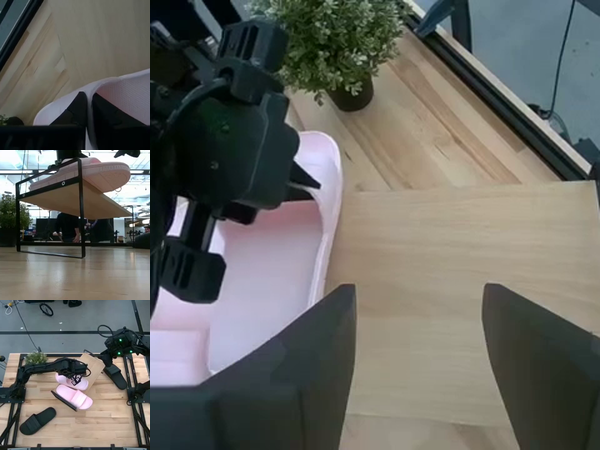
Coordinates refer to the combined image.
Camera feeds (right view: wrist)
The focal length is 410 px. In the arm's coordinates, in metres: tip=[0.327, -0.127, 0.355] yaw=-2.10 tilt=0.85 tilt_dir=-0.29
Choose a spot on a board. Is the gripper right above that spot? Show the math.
Board: at (476, 250)
Going straight down, the gripper lands at: (480, 382)
Gap right in the picture ≈ 0.008 m
Gap up in the picture ≈ 0.105 m
Picture right, in the arm's axes = (cos(yaw), sin(yaw)) = (cos(-2.10), sin(-2.10)) = (-0.505, -0.863)
Picture up, in the arm's axes = (-sin(yaw), cos(yaw)) = (0.863, -0.505)
Move = gap right × picture right + gap up × picture up = 0.008 × (-0.505, -0.863) + 0.105 × (0.863, -0.505) = (0.087, -0.060) m
Goal = tip + move = (0.327, -0.127) + (0.087, -0.060) = (0.414, -0.187) m
Distance to move = √(0.087² + (-0.060)²) = 0.106 m
Lined up (within 0.02 m)? 0.106 ≥ 0.02, so no
